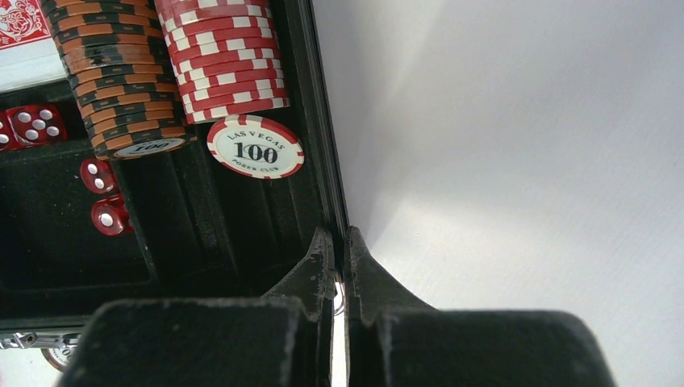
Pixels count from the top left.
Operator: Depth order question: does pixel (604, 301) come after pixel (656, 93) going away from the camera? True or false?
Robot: true
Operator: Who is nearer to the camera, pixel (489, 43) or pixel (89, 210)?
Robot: pixel (489, 43)
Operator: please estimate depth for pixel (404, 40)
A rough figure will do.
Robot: 14 centimeters
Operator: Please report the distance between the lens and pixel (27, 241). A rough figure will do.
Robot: 18 centimeters
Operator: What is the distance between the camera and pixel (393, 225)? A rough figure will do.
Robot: 17 centimeters
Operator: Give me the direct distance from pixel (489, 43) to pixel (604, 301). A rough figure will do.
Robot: 13 centimeters
